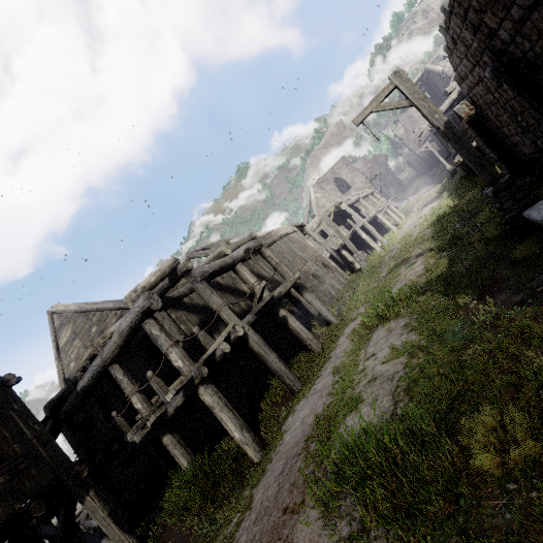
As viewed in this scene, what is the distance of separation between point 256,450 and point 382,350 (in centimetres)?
373

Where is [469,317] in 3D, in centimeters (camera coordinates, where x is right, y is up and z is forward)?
(368, -85, 620)

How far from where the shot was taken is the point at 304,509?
4.65 m

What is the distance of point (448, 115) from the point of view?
39.8m

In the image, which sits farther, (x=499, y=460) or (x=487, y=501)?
(x=499, y=460)

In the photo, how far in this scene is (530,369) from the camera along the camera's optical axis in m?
3.98

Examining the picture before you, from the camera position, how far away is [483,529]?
2.97 meters

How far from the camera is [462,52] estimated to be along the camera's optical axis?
31.5ft

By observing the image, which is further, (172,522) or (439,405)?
(172,522)

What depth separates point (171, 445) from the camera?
9069 mm

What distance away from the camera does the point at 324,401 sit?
720 centimetres

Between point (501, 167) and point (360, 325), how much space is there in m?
9.91

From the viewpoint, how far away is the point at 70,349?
1447 centimetres

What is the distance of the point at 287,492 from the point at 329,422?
1.46 m

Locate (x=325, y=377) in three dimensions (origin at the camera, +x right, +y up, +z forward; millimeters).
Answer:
(1377, -2684, 8401)

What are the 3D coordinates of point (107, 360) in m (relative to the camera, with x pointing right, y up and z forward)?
(-4.71, -2.57, 9.45)

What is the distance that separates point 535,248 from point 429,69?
1445 inches

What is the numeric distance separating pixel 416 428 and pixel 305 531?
1980mm

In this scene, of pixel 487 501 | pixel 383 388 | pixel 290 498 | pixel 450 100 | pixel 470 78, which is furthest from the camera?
pixel 450 100

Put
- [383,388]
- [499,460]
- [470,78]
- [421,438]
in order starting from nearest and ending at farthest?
[499,460] < [421,438] < [383,388] < [470,78]

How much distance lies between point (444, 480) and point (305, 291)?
10.4 metres

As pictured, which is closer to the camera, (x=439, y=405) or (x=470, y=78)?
(x=439, y=405)

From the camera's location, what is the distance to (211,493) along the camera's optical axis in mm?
7746
